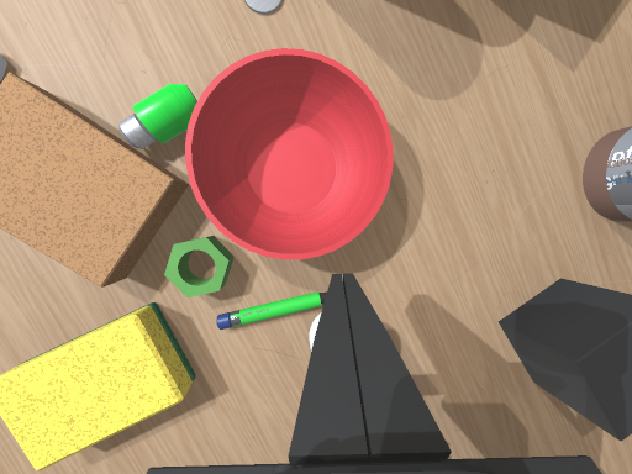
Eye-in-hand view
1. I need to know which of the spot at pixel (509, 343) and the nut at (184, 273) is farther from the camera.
The spot at pixel (509, 343)
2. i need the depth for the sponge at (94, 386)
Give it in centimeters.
15.3 cm
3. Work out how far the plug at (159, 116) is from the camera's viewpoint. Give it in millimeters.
149 mm
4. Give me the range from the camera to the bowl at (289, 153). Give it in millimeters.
174 mm
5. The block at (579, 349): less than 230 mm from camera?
Yes
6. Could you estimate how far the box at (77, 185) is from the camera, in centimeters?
14.5 cm
